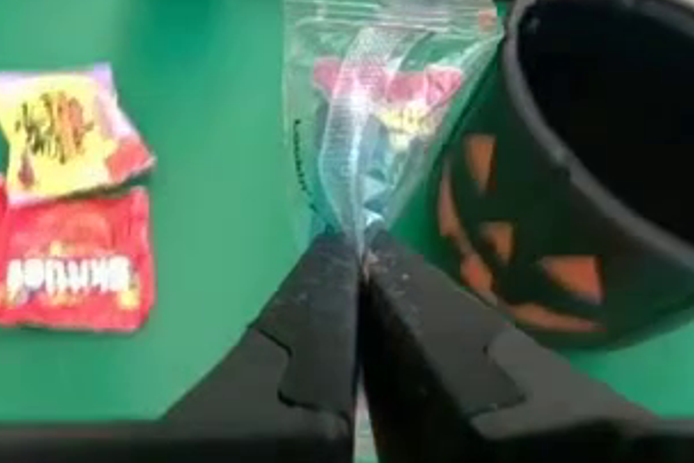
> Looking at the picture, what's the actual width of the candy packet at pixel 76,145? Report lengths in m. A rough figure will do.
I'd say 0.06 metres.
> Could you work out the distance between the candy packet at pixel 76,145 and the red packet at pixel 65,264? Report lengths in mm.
approx 62 millimetres
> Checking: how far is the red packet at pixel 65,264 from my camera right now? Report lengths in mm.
Roughly 350 millimetres from the viewpoint.
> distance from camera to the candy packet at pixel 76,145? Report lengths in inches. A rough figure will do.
About 15 inches from the camera.
